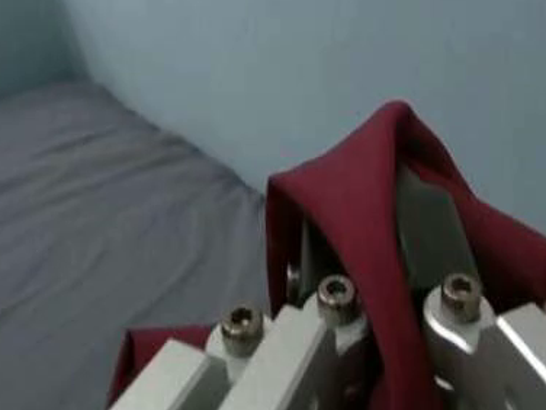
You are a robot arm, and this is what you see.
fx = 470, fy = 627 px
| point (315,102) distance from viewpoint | 68 centimetres. |
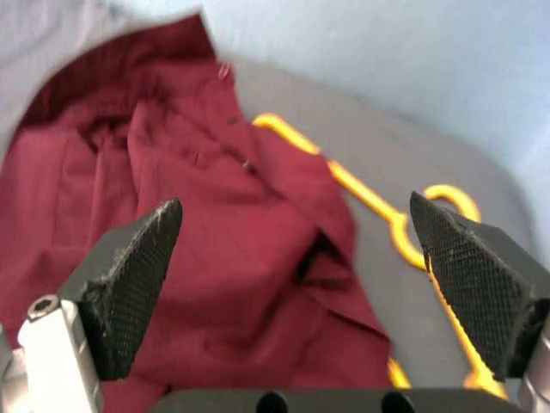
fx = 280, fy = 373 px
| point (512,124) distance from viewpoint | 42 centimetres. |
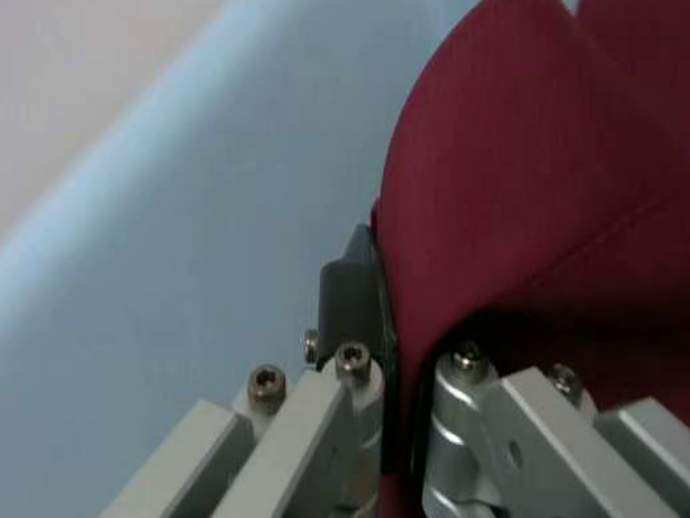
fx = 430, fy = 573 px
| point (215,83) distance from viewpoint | 46 centimetres. |
